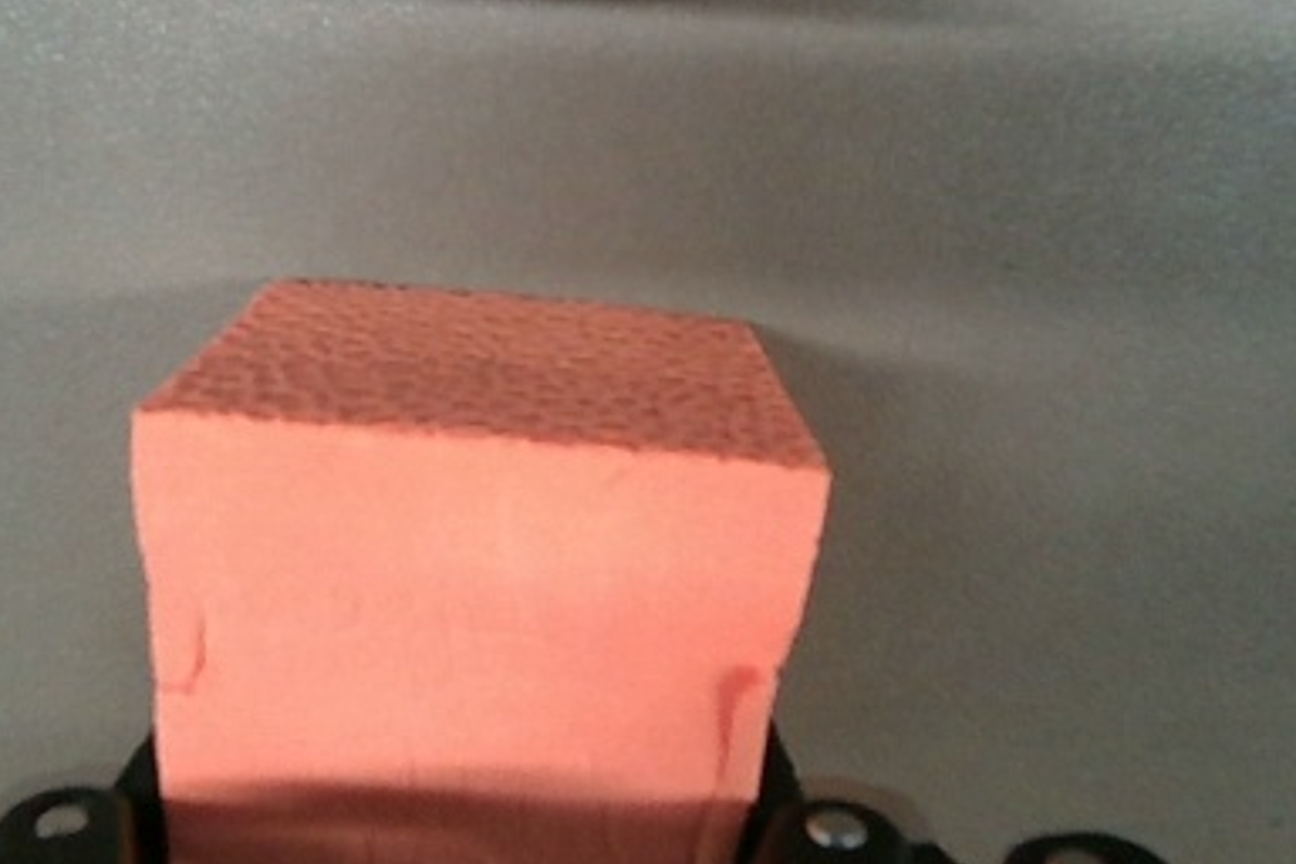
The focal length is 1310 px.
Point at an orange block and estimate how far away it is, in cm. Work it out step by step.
Pixel: (477, 545)
Opposite edges: (156, 671), (777, 671)
Size in the image = 777 - 156 = 621 px
Physical size ≈ 5.5 cm
Distance from the camera = focal length · physical size / size in the image = 1310 · 5.5 / 621 = 11.6 cm
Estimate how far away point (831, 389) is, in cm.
16.9
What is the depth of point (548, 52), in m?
0.16
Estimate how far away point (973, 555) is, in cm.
17.2
